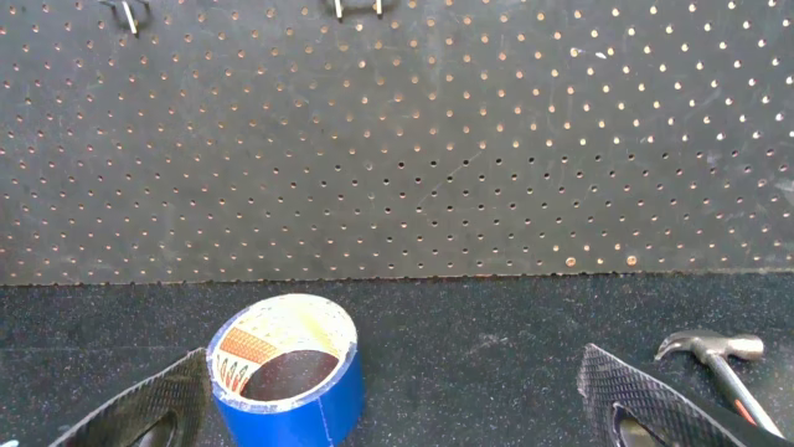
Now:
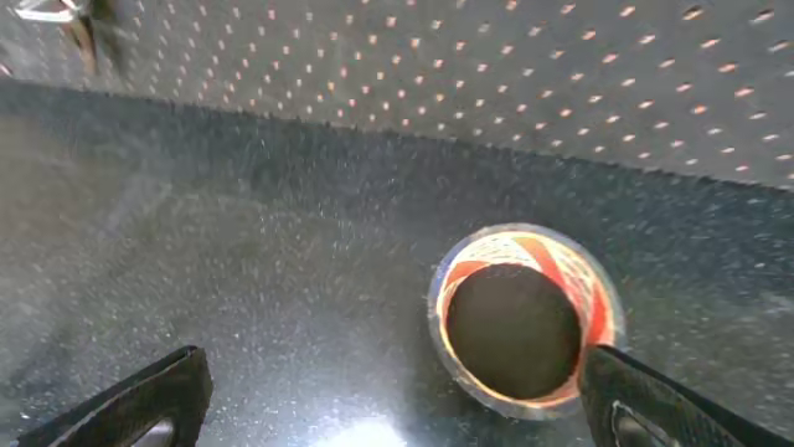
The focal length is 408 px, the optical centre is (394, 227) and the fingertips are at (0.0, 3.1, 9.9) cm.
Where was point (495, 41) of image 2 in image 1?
[272, 194]
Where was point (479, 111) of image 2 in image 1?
[274, 250]
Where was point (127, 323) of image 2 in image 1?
out of view
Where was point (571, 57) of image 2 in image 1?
[320, 199]
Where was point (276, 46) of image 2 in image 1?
[119, 217]
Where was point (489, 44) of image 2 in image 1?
[269, 196]
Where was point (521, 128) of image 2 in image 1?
[306, 260]
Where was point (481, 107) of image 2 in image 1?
[275, 246]
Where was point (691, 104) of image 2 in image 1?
[398, 222]
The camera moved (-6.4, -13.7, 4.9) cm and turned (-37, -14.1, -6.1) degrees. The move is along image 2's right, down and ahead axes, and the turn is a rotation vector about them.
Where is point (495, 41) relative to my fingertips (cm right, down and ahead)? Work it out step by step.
Same point in image 1: (272, 194)
Lens distortion: small
Without the rotation = (272, 194) rotated by (37, 14.1, 6.1) degrees = (380, -138)
Shift in y = -138 - 41 = -179 px
Pixels from centre = -138 - 227 = -365 px
Depth = (focal length · move down - pixels from centre · move ahead) / shift = (408 · (-13.7) - (-365) · 4.9) / (-179) = (-5589.6 - (-1788.5)) / (-179) = -3801.1 / (-179) = 21.2 cm
Right of the camera = (x - centre x) · depth / focal length = (495 - 394) · 21.2 / 408 = 5.2 cm
Down from the camera = (y - centre y) · depth / focal length = (41 - 227) · 21.2 / 408 = -9.7 cm
From the fingertips = (right, down, depth) - fingertips = (5.2, -9.7, 21.2) - (0.0, 3.1, 9.9) = (5.2, -12.8, 11.3) cm
If I closed now, would that point be between the fingertips? no
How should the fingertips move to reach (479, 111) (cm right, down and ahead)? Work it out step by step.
Same point in image 1: (274, 250)
Lens distortion: small
Without the rotation = (274, 250) rotated by (37, 14.1, 6.1) degrees = (382, -51)
Shift in y = -51 - 111 = -162 px
Pixels from centre = -51 - 227 = -278 px
Depth = (focal length · move down - pixels from centre · move ahead) / shift = (408 · (-13.7) - (-278) · 4.9) / (-162) = (-5589.6 - (-1362.2)) / (-162) = -4227.4 / (-162) = 26.1 cm
Right of the camera = (x - centre x) · depth / focal length = (479 - 394) · 26.1 / 408 = 5.4 cm
Down from the camera = (y - centre y) · depth / focal length = (111 - 227) · 26.1 / 408 = -7.4 cm
From the fingertips = (right, down, depth) - fingertips = (5.4, -7.4, 26.1) - (0.0, 3.1, 9.9) = (5.4, -10.5, 16.2) cm
If I closed now, would that point be between the fingertips? no
